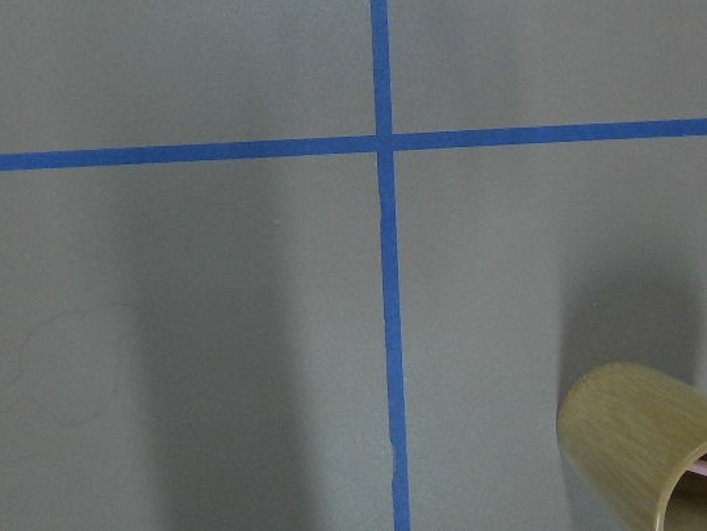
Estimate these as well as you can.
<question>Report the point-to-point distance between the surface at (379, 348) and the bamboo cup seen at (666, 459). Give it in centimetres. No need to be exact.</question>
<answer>17</answer>
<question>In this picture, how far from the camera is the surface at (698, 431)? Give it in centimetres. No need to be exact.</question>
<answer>25</answer>
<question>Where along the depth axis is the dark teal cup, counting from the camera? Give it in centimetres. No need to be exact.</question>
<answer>Dark teal cup not visible</answer>
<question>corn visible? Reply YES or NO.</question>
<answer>NO</answer>
